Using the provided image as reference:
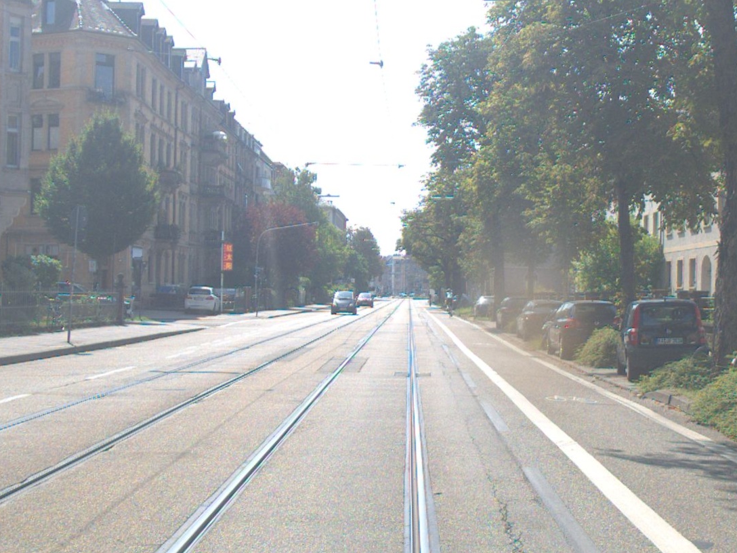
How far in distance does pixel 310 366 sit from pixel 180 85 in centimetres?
6006

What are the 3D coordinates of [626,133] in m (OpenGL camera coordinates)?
(5.65, 2.97, -23.75)

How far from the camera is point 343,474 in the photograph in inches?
370

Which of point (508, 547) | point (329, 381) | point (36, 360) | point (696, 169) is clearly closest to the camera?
point (508, 547)

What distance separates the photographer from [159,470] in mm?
9510

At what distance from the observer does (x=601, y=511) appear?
792cm

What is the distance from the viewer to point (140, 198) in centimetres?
5023

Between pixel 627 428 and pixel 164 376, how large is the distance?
31.5 feet

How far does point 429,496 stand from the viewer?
8.34m

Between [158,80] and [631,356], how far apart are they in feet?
190

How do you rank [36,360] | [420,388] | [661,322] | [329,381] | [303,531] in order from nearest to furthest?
1. [303,531]
2. [420,388]
3. [329,381]
4. [661,322]
5. [36,360]

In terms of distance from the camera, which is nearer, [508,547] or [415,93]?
[508,547]

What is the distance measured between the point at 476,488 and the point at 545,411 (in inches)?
242

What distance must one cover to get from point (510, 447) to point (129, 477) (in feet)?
13.1

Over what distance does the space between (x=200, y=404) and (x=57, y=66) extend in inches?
2268

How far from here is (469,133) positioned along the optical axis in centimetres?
5505

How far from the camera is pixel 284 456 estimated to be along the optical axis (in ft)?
34.6

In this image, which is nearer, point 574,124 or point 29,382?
point 29,382

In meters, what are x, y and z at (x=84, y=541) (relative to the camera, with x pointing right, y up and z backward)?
(-1.75, -1.56, -6.81)

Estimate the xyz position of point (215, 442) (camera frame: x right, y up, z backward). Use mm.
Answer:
(-1555, -1622, -11226)

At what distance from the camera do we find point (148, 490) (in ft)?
28.1

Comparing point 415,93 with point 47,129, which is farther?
point 47,129

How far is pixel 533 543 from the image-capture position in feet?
22.4
